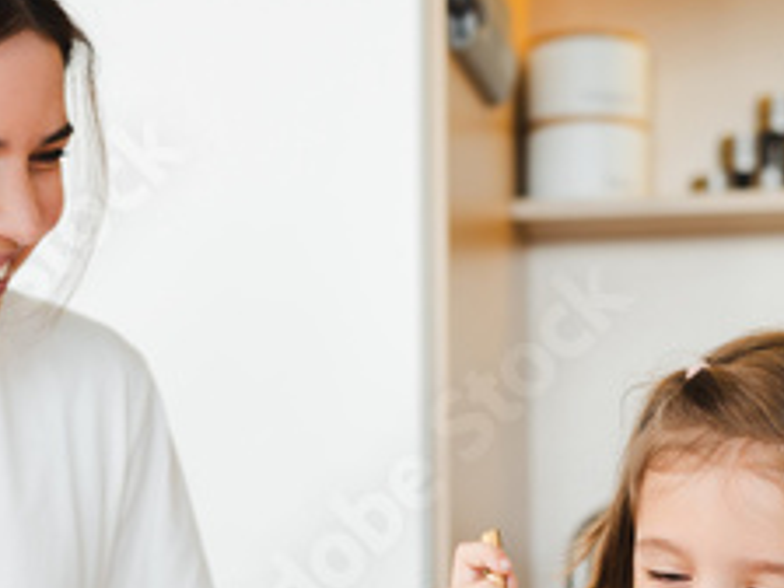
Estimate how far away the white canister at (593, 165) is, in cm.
298.4
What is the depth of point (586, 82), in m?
2.957
